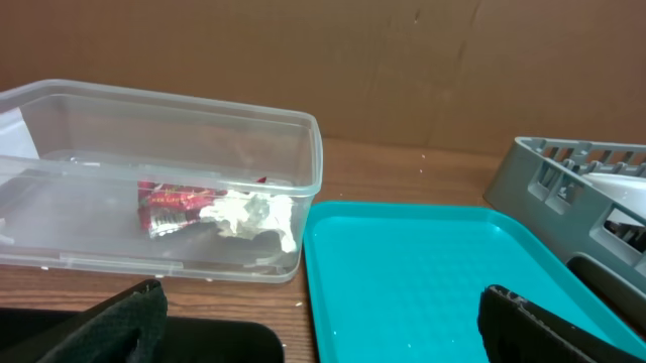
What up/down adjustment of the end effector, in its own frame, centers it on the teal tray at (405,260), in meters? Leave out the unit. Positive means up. -0.165
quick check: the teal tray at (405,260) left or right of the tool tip right
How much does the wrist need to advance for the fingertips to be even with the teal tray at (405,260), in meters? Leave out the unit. 0.217
